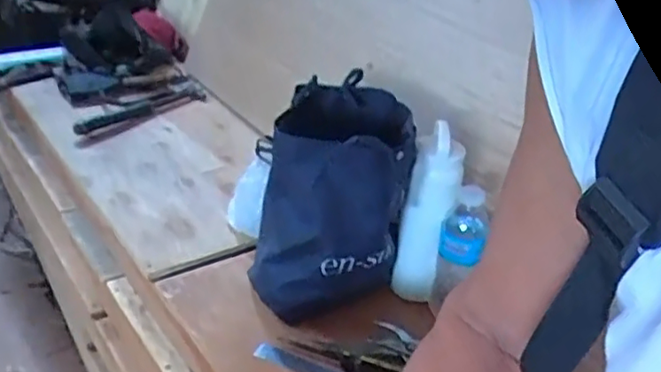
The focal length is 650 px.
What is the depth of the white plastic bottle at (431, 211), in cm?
81.2
